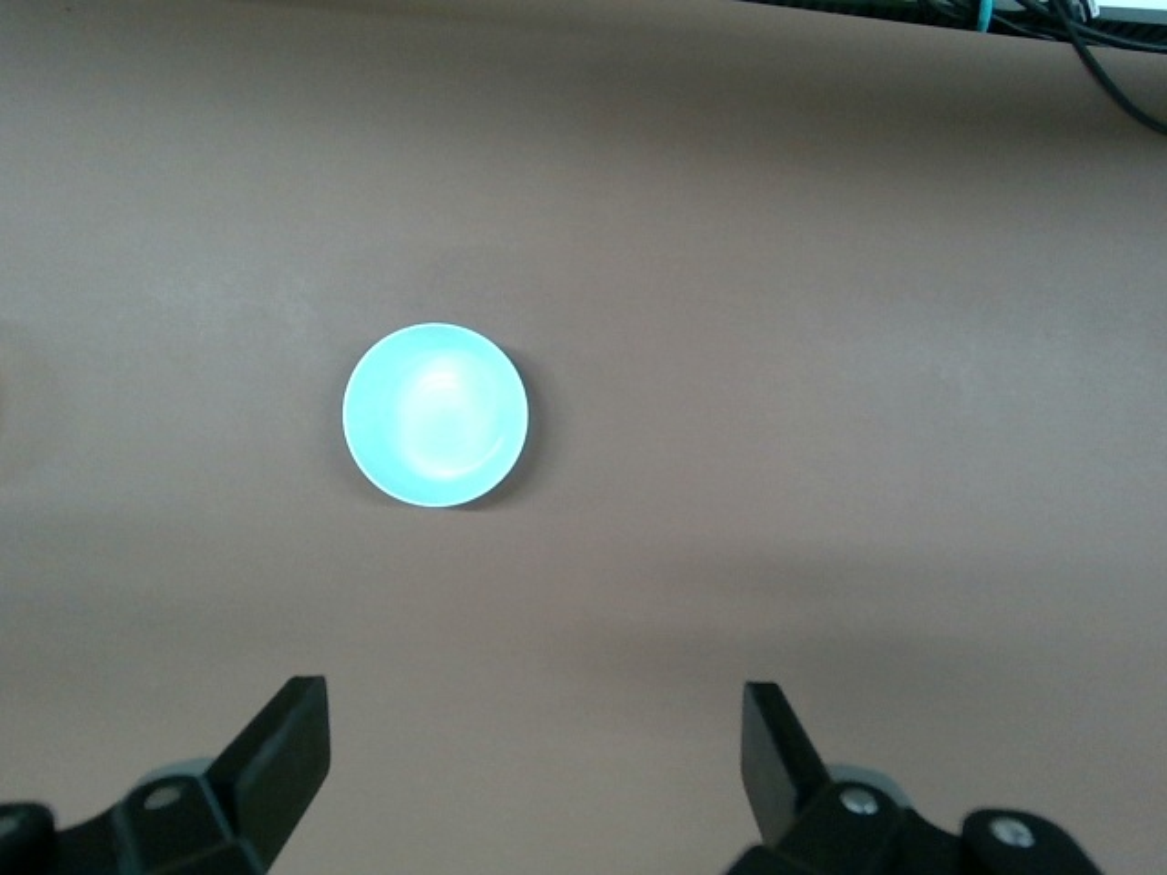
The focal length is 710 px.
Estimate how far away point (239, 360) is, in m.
0.495
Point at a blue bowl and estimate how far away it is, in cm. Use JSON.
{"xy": [434, 400], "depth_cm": 49.5}
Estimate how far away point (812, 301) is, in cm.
50.9
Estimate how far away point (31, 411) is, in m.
0.490
